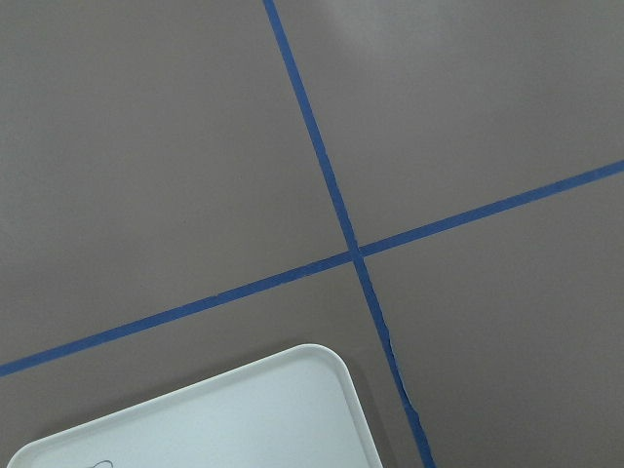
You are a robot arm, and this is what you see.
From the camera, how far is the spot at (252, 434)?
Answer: 38.8 cm
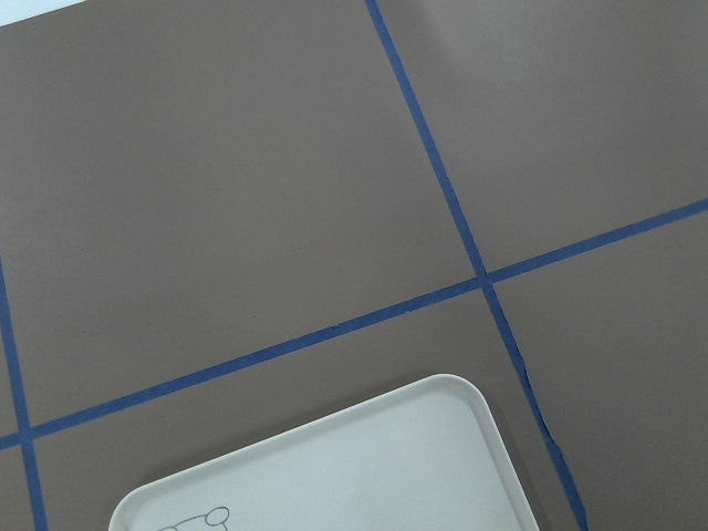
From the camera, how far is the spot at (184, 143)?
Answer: 48.0 cm
